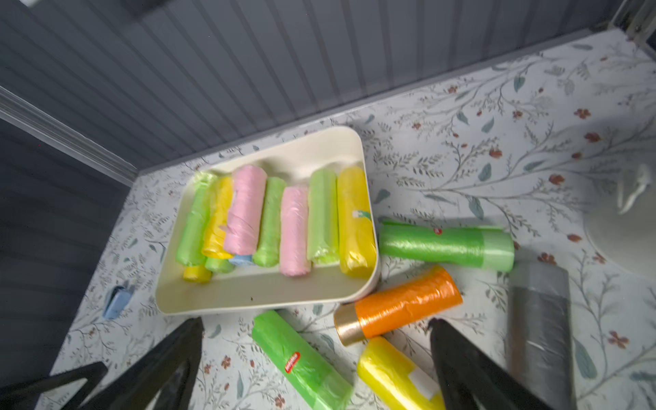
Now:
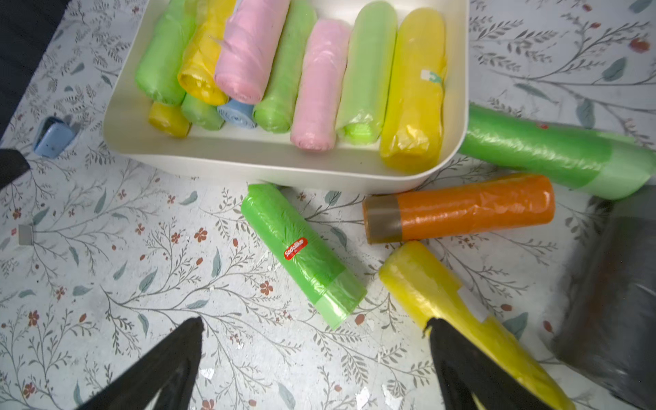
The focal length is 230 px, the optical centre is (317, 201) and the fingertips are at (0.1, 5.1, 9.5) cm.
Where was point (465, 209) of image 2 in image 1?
[400, 306]
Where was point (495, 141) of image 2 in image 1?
[413, 247]
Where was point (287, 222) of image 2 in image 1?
[284, 342]
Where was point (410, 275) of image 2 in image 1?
[374, 368]
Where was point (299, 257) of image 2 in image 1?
[295, 369]
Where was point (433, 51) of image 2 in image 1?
[358, 196]
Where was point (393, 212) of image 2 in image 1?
[353, 318]
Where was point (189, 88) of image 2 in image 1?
[209, 254]
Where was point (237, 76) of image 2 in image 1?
[237, 246]
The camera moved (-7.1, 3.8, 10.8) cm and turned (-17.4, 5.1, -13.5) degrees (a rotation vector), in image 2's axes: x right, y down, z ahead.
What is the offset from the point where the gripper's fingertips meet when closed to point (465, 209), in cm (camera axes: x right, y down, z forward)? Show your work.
Same point in image 1: (400, 306)
Lens distortion: small
Without the rotation = (400, 306) rotated by (17.4, -5.1, 13.5) degrees = (355, 241)
Disparity in x = 355 - 465 = -110 px
Pixels from centre = 355 - 317 = 38 px
Depth = (focal length · move right - pixels from centre · move ahead) / disparity = (230 · (-7.1) - 38 · 10.8) / (-110) = (-1633 - 410.4) / (-110) = -2043.4 / (-110) = 18.6 cm
Right of the camera = (x - centre x) · depth / focal length = (465 - 317) · 18.6 / 230 = 12.0 cm
Down from the camera = (y - centre y) · depth / focal length = (209 - 201) · 18.6 / 230 = 0.6 cm
From the fingertips = (right, down, depth) - fingertips = (12.0, 0.6, 18.6) - (0.1, 5.1, 9.5) = (11.9, -4.5, 9.1) cm
Would the fingertips close on that exact spot? no
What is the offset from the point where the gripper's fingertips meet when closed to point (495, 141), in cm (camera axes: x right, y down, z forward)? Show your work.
Same point in image 1: (413, 247)
Lens distortion: small
Without the rotation = (413, 247) rotated by (17.4, -5.1, 13.5) degrees = (383, 194)
Disparity in x = 383 - 495 = -112 px
Pixels from centre = 383 - 317 = 66 px
Depth = (focal length · move right - pixels from centre · move ahead) / disparity = (230 · (-7.1) - 66 · 10.8) / (-112) = (-1633 - 712.8) / (-112) = -2345.8 / (-112) = 20.9 cm
Right of the camera ≈ 16.3 cm
Down from the camera ≈ -5.0 cm
From the fingertips = (right, down, depth) - fingertips = (16.3, -5.0, 20.9) - (0.1, 5.1, 9.5) = (16.2, -10.1, 11.4) cm
Would the fingertips close on that exact spot? no
